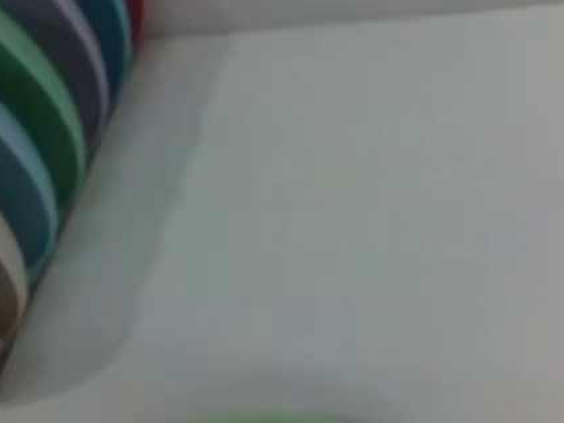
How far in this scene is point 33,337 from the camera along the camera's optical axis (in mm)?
412

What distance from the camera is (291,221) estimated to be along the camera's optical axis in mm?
397

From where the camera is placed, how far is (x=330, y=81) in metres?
0.445

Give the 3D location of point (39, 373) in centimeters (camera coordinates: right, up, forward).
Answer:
(-11.8, -7.9, 39.7)

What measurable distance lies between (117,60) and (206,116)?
6.4 centimetres

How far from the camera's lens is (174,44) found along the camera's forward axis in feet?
1.662

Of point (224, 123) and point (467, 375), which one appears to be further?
point (224, 123)

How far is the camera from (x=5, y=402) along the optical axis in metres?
0.395

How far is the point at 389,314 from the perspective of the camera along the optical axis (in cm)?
35.0

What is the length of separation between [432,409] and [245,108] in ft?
0.681

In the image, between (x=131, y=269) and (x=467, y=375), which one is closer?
(x=467, y=375)

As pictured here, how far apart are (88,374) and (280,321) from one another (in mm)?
97

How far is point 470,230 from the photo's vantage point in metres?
0.360

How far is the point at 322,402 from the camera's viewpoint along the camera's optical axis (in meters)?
0.337

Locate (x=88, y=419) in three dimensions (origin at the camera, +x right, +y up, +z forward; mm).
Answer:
(-88, -95, 372)

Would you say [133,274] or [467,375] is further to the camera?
[133,274]

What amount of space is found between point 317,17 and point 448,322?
21.0 centimetres

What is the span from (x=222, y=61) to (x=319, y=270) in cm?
16.9

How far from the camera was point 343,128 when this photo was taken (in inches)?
16.59

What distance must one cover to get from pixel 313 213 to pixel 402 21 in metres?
0.131

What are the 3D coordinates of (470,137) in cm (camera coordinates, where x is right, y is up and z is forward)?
(9.1, 3.6, 39.0)
